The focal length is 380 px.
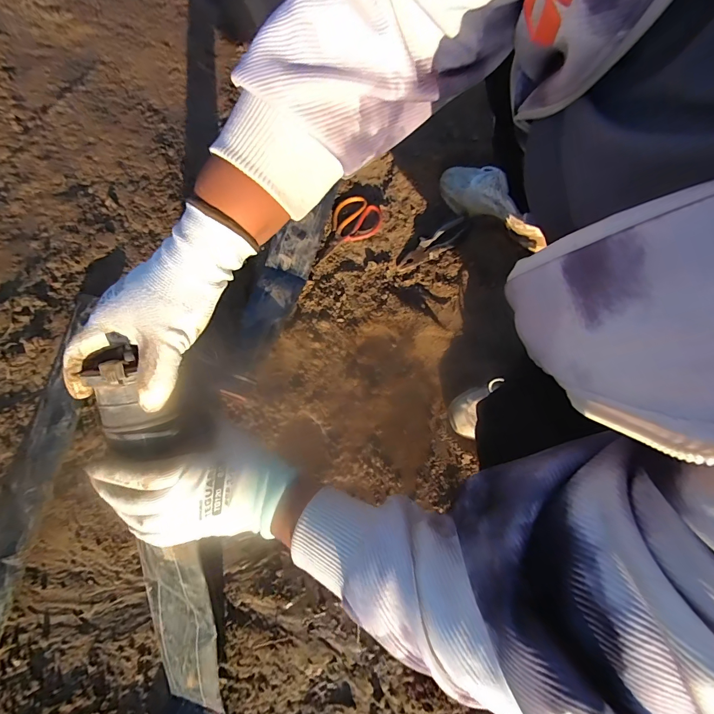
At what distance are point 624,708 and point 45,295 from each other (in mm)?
1083

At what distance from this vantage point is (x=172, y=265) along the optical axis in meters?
0.284

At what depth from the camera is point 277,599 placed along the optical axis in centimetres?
66.2

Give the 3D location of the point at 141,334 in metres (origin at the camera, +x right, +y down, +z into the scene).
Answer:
(-0.164, -0.017, 0.287)

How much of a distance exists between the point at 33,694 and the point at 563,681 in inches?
33.83

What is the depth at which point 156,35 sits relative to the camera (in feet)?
3.348

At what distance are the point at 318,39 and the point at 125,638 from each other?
88.3 centimetres

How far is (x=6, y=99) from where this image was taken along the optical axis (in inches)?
39.51

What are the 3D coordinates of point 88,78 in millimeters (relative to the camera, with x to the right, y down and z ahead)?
(-716, -742, 1005)

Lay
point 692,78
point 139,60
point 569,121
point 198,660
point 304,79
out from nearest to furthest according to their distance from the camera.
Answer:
point 692,78
point 304,79
point 569,121
point 198,660
point 139,60

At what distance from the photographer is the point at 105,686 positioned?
0.626m

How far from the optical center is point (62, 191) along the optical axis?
915 mm

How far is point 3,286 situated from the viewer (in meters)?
0.850

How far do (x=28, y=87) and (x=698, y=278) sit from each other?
4.950ft

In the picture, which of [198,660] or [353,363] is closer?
[198,660]

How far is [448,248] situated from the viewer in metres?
0.822

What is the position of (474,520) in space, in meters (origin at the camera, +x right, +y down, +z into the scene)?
(0.078, 0.109, 0.252)

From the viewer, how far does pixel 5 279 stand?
86.4 centimetres

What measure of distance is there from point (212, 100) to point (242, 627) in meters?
1.193

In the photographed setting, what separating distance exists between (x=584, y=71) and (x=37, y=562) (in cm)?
100.7

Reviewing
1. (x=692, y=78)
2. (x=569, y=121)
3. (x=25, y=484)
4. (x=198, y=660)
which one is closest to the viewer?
(x=692, y=78)

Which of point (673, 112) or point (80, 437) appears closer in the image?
point (673, 112)

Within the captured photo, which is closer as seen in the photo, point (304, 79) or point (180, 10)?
point (304, 79)
